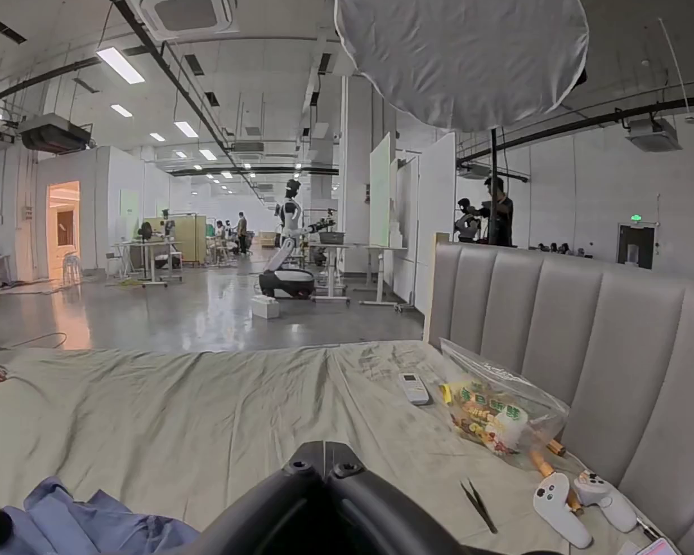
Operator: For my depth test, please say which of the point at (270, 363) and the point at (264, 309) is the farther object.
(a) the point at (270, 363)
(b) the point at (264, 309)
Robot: (b) the point at (264, 309)
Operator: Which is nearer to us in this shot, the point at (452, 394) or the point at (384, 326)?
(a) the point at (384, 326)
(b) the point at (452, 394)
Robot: (b) the point at (452, 394)
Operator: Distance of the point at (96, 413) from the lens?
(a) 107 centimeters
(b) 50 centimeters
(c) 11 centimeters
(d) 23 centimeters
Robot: (b) 50 centimeters
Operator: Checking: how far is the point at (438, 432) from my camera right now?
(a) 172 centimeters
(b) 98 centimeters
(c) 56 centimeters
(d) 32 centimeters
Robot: (c) 56 centimeters
